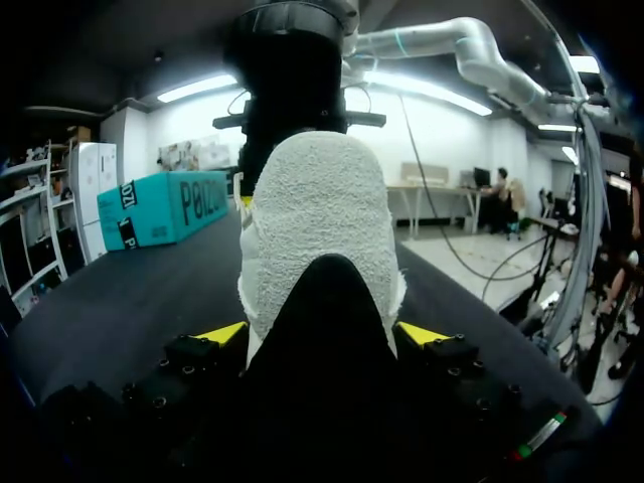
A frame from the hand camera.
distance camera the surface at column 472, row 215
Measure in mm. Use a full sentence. The distance from the camera to the surface at column 472, row 215 is 3081 mm.
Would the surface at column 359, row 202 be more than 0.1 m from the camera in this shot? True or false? False
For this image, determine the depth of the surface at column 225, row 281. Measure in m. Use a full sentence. Along the camera's viewing axis, the surface at column 225, row 281 is 0.222 m out.
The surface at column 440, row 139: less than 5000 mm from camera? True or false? True
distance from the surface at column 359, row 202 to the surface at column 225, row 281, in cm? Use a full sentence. In the real scene, the surface at column 359, row 202 and the surface at column 225, row 281 are separated by 19.4 cm, point to point.
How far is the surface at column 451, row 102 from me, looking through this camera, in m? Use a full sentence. The depth of the surface at column 451, row 102 is 2.768 m.
